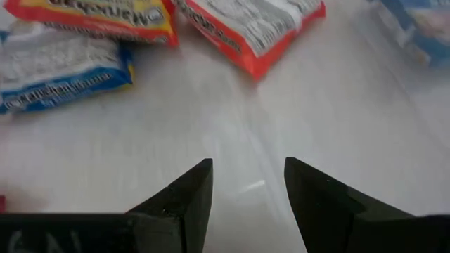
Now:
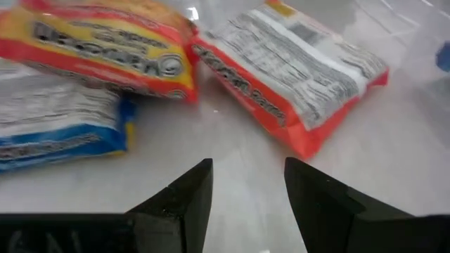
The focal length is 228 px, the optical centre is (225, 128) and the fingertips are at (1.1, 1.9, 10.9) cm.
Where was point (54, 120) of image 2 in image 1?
[76, 66]
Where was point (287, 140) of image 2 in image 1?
[243, 66]
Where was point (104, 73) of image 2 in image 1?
[104, 26]
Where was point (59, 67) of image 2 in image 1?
[70, 24]
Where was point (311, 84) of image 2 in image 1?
[259, 22]
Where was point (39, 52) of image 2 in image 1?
[55, 14]
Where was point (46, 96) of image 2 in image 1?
[66, 48]
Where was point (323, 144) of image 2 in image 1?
[272, 67]
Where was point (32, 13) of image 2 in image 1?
out of view
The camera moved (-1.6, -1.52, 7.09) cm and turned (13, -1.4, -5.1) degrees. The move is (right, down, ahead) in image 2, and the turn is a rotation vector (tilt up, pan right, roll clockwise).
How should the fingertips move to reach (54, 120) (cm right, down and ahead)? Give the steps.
Same point in image 1: (76, 66)
Lens distortion: small
Without the rotation = (76, 66) rotated by (-13, 1.4, 5.1) degrees = (93, 108)
Shift in x = 93 - 54 = 39 px
Pixels from centre = 93 - 225 = -132 px
Depth = (focal length * move right - pixels from centre * move ahead) / shift = (228 * (-1.6) - (-132) * 7.09) / 39 = (-364.8 - (-935.88)) / 39 = 571.08 / 39 = 14.6 cm
Right of the camera: about -11.1 cm
Down from the camera: about -0.5 cm
Offset = (right, down, depth) - fingertips = (-11.1, -0.5, 14.6) - (1.1, 1.9, 10.9) = (-12.2, -2.4, 3.7) cm
Between the fingers? no
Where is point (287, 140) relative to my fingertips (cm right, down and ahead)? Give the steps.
Same point in image 1: (243, 66)
Lens distortion: small
Without the rotation = (243, 66) rotated by (-13, 1.4, 5.1) degrees = (251, 121)
Shift in x = 251 - 287 = -36 px
Pixels from centre = 251 - 225 = 26 px
Depth = (focal length * move right - pixels from centre * move ahead) / shift = (228 * (-1.6) - 26 * 7.09) / (-36) = (-364.8 - 184.34) / (-36) = -549.14 / (-36) = 15.3 cm
Right of the camera = (x - centre x) * depth / focal length = (287 - 225) * 15.3 / 228 = 4.2 cm
Down from the camera = (y - centre y) * depth / focal length = (140 - 128) * 15.3 / 228 = 0.8 cm
Offset = (right, down, depth) - fingertips = (4.2, 0.8, 15.3) - (1.1, 1.9, 10.9) = (3.1, -1.1, 4.4) cm
Between the fingers? no
